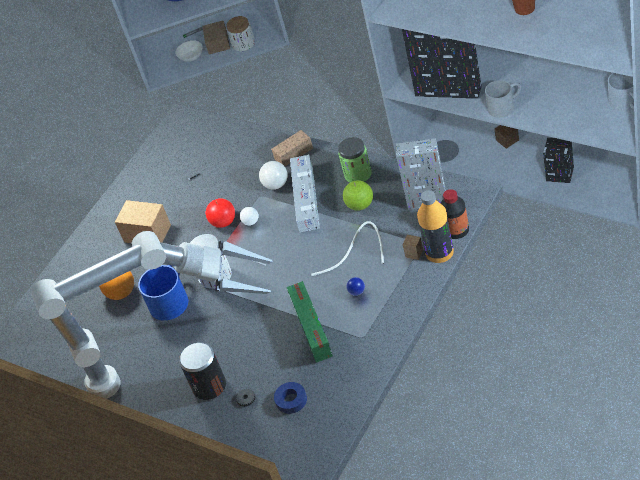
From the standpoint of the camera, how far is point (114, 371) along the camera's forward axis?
9.553 ft

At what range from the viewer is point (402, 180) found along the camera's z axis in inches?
118.93

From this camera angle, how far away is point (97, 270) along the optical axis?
2729 mm

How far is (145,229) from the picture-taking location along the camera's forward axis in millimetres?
3135

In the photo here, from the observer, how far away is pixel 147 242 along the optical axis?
277.8 cm

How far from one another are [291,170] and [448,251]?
0.46 meters

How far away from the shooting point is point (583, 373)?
3761 mm

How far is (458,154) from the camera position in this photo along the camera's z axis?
4.39m

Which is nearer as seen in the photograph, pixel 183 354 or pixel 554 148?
pixel 183 354

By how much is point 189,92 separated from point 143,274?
6.406ft

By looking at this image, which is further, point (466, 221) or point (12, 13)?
point (12, 13)

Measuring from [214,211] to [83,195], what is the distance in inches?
62.97

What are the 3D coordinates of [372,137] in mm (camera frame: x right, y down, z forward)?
(174, -340, 4533)

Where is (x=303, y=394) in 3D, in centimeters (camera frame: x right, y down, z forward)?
(-3.4, 31.6, 279.2)

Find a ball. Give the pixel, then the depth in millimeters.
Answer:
(355, 286), 2930 millimeters

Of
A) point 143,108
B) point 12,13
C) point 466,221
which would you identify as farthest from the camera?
point 12,13

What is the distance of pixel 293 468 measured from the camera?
8.867 ft

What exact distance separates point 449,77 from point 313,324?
1427mm
